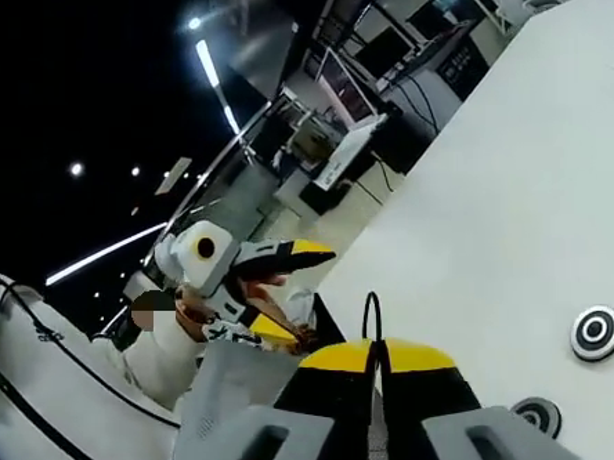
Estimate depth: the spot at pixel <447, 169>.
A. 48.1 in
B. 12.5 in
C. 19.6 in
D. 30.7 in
C
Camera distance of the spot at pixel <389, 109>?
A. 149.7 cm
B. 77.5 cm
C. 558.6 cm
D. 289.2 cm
B
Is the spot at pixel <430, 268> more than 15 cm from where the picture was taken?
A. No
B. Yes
B
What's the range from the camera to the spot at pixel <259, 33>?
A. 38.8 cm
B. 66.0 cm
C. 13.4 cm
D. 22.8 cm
B
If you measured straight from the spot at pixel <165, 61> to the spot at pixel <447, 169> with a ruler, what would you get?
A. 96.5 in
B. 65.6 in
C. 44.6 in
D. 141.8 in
D
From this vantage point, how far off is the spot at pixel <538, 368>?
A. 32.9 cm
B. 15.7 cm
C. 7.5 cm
B
